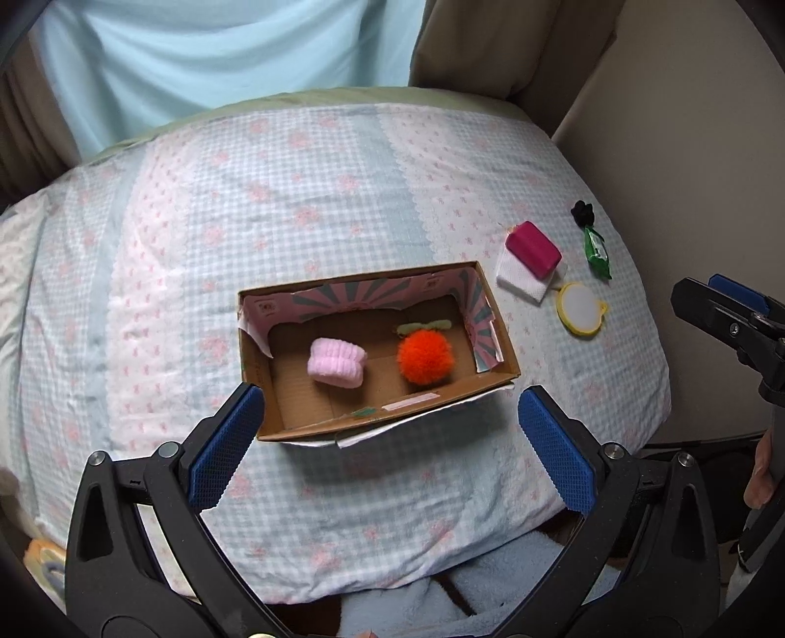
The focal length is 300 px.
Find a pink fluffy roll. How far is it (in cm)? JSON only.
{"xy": [337, 363], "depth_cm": 36.0}
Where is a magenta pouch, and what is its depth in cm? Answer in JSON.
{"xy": [534, 249], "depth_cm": 50.3}
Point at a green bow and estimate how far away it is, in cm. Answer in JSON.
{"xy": [439, 325], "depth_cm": 41.0}
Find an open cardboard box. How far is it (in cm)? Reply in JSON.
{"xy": [388, 422], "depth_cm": 30.8}
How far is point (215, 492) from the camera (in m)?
0.066
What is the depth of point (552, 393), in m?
0.444
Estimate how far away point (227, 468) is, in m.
0.077
